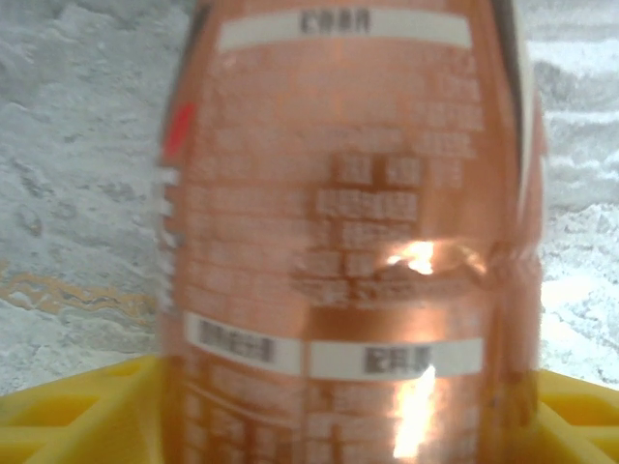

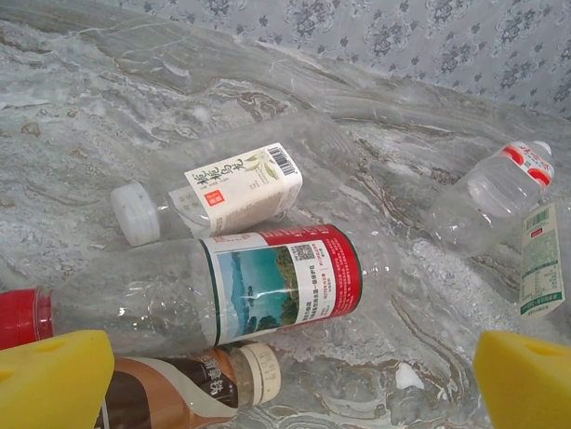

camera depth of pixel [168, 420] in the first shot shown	0.069 meters
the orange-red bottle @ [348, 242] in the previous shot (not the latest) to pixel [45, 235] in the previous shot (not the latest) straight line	0.081 meters
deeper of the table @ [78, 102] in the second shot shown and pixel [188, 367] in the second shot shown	the table @ [78, 102] in the second shot shown
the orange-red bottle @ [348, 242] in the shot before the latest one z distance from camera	0.054 meters
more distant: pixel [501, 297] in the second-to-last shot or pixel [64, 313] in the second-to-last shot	pixel [64, 313] in the second-to-last shot
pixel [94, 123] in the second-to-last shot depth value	0.087 meters
